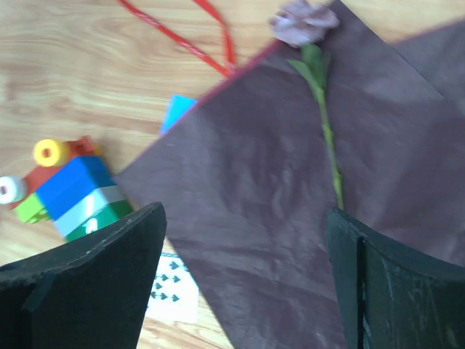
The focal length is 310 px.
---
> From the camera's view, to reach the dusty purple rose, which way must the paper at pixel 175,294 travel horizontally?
Right
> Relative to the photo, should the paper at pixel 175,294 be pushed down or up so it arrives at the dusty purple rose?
Up
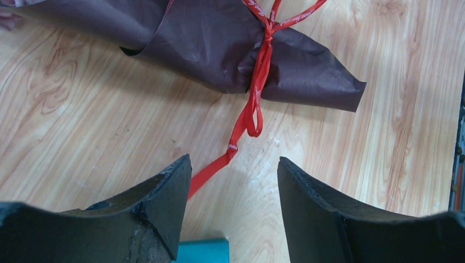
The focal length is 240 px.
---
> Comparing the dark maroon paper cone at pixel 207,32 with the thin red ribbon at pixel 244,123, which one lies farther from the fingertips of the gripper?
The dark maroon paper cone
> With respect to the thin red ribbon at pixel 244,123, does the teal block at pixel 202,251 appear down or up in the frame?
Down
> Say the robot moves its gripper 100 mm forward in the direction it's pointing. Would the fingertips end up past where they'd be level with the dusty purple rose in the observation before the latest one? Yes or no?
No
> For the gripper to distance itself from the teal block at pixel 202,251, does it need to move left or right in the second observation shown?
Right
